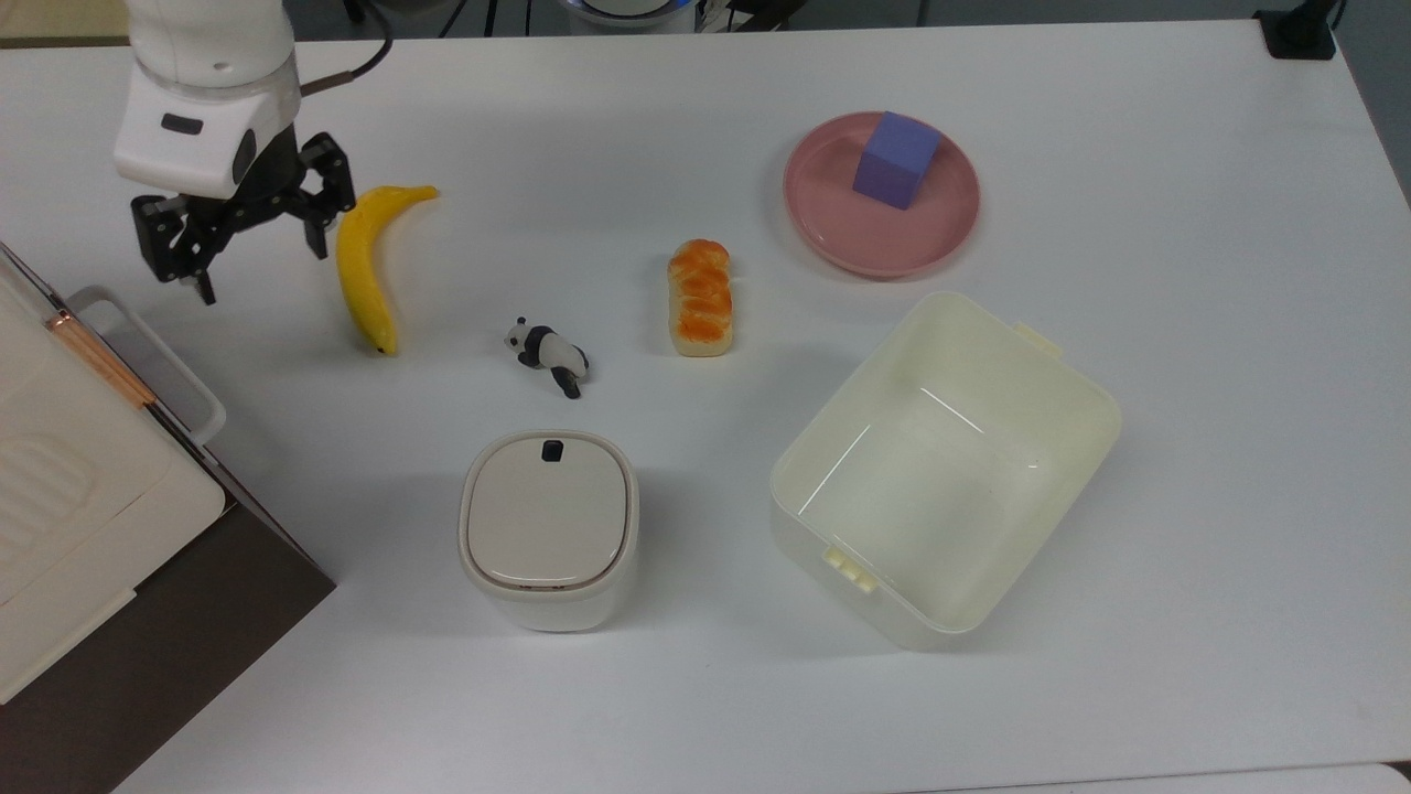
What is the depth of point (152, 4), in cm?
50.7
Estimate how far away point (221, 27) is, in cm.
52.4
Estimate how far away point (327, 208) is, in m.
0.737
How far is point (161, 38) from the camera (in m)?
0.530
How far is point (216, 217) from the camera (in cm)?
66.4
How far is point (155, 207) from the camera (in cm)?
63.8
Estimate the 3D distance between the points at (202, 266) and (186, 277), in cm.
2.3
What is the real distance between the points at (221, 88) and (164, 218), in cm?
12.8
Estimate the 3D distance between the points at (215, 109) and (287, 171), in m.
0.089
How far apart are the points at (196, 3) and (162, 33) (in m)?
0.036
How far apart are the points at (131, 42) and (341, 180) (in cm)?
18.2
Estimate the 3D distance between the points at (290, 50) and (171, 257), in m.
0.181
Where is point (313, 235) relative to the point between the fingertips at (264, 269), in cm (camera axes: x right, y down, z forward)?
3.5, -2.7, 0.6
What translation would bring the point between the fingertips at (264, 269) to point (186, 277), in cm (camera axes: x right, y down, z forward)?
-3.3, 1.2, -4.9
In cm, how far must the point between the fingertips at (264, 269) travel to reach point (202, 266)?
6.4
